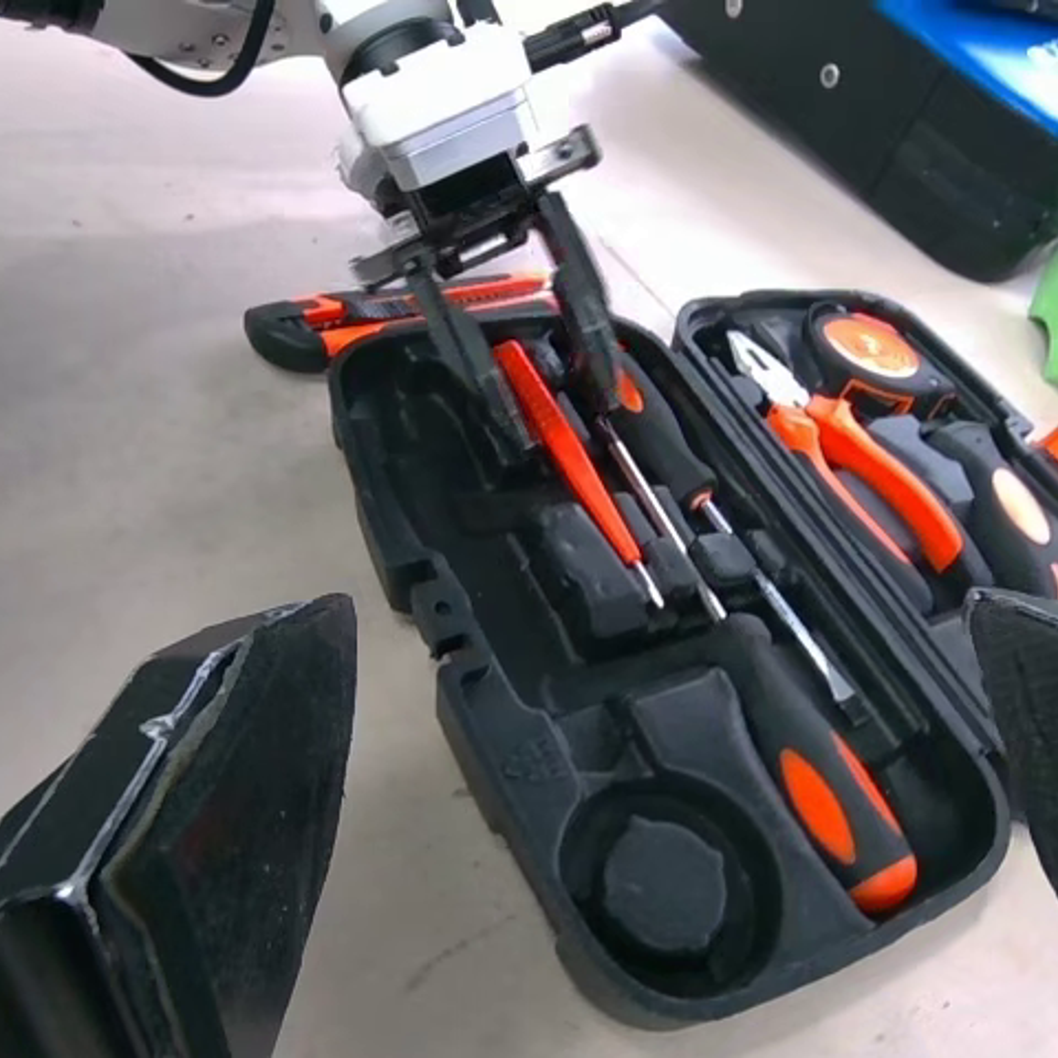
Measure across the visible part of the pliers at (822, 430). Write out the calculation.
Real size ≈ 13.0 cm
Endpoints: (729, 332), (951, 565)
Apparent size = √((951 − 729)² + (565 − 332)²) = 322 px
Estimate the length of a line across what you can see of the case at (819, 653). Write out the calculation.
Real size ≈ 22.8 cm
Endpoints: (645, 330), (954, 902)
Apparent size = √((954 − 645)² + (902 − 330)²) = 650 px
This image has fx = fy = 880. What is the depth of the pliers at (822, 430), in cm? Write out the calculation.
Depth = focal length × real size ÷ apparent size = 880 × 13.0 ÷ 322 = 35.5 cm
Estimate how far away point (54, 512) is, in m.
0.26
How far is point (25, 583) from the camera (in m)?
0.24
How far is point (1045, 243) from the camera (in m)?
0.51
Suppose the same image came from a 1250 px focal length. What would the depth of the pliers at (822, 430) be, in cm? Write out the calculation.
Depth = focal length × real size ÷ apparent size = 1250 × 13.0 ÷ 322 = 50.5 cm
